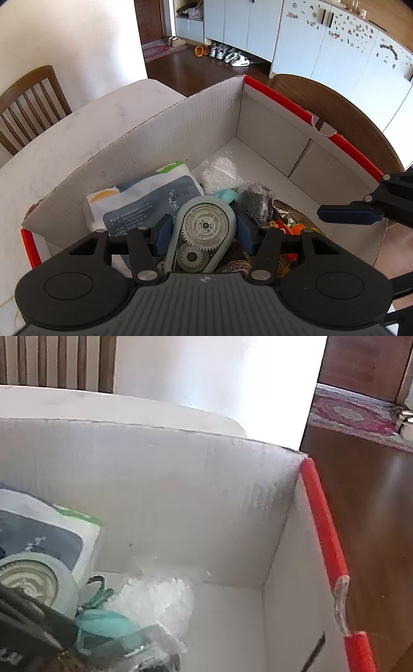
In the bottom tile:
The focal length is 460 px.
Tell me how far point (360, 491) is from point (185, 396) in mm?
1052

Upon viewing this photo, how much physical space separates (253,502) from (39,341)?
101.4 centimetres

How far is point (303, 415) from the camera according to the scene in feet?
4.250

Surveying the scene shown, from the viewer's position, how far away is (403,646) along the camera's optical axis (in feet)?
4.335

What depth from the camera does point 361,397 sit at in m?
2.832

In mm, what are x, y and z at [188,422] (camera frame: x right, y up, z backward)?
(-16, 88, -506)

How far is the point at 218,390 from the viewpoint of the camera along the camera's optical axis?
1.250 metres

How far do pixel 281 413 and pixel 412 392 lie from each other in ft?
6.277

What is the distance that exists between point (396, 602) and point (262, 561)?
4.435ft

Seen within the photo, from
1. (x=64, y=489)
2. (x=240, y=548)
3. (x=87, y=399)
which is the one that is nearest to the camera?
(x=64, y=489)

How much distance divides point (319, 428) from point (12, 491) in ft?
7.559

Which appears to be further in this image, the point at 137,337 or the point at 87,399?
the point at 137,337

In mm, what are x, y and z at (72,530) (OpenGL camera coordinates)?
(-71, -13, -241)

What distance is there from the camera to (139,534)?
0.939 ft

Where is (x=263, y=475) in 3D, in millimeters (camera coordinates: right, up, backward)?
(33, 16, -265)

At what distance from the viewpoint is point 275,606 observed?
0.908 ft

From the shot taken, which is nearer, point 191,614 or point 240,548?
point 191,614

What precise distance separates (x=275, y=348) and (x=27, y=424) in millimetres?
1046

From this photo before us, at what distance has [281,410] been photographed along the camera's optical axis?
1288 mm

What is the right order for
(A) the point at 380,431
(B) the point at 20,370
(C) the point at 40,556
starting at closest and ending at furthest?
(C) the point at 40,556 < (B) the point at 20,370 < (A) the point at 380,431

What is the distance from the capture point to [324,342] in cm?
116.3

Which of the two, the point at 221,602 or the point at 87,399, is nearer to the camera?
the point at 221,602

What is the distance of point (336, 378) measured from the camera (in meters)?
2.817
